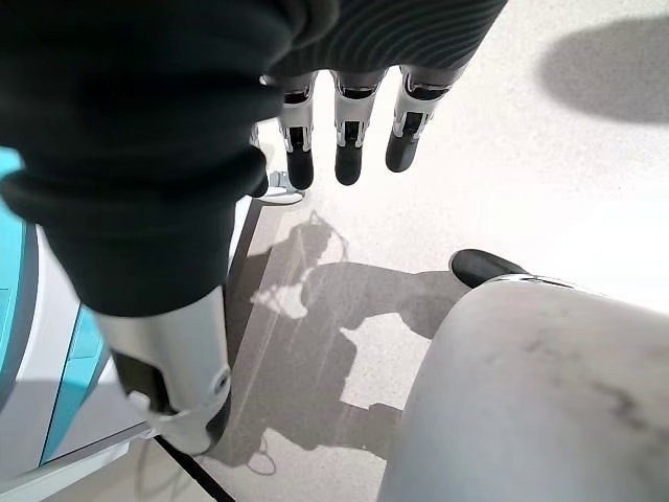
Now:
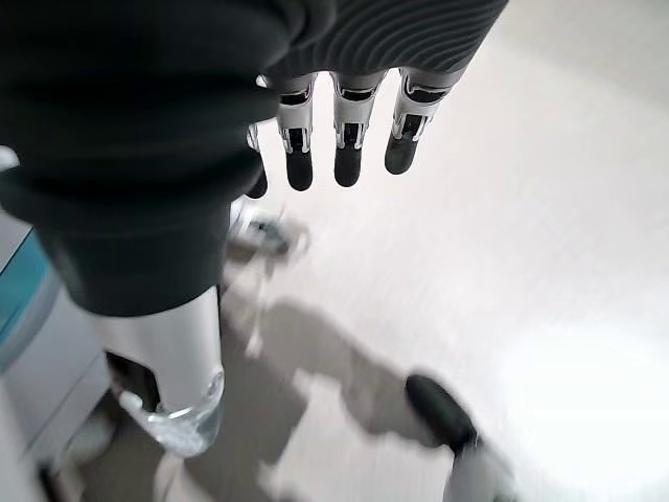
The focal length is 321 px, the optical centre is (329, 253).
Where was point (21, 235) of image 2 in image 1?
hidden
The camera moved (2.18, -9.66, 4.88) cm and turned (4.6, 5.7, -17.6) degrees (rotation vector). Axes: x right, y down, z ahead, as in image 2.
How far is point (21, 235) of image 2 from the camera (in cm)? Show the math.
In image 1: hidden, so can't triangulate
Depth ~ 35.3 cm
